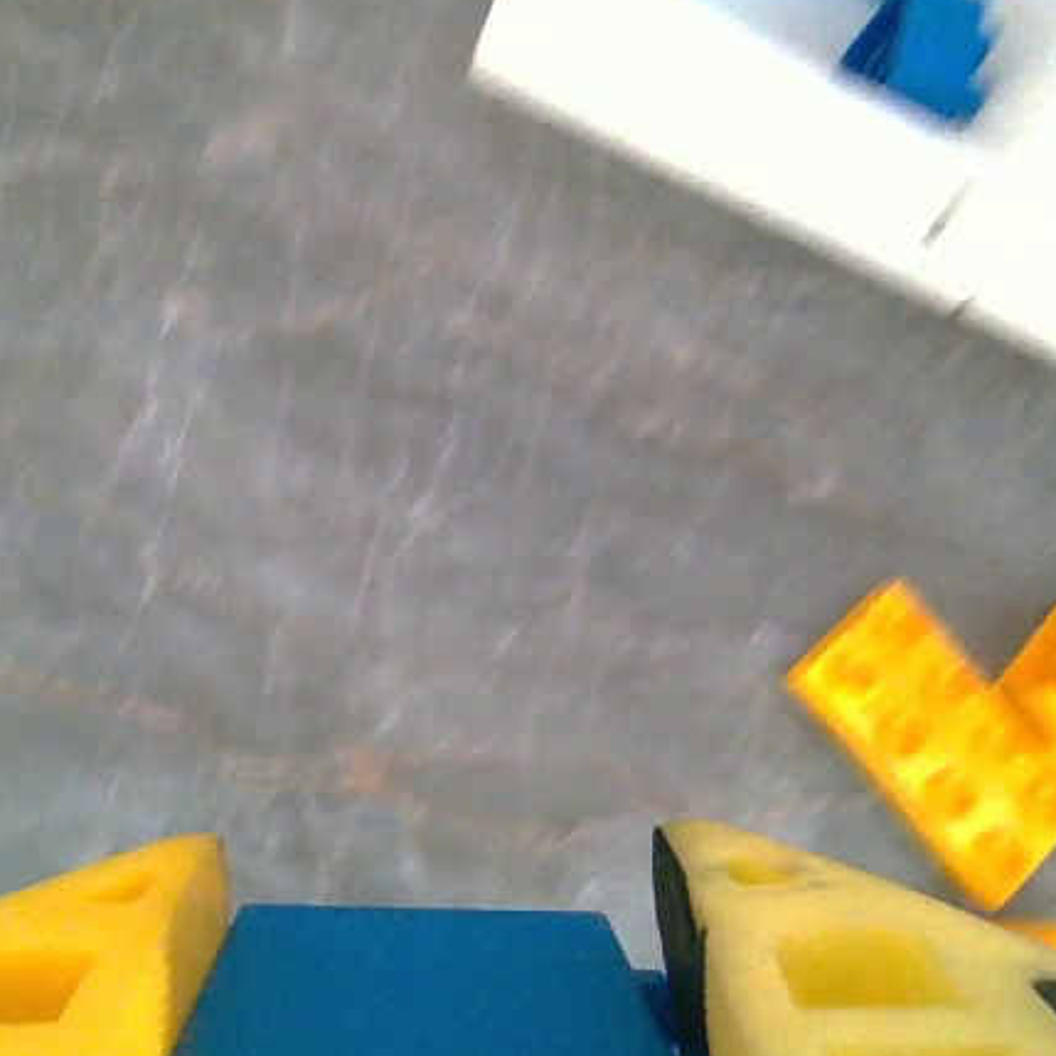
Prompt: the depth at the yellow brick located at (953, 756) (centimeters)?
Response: About 20.7cm

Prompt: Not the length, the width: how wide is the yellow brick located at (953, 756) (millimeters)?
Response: About 34mm

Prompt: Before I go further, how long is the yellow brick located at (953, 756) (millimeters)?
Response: About 65mm

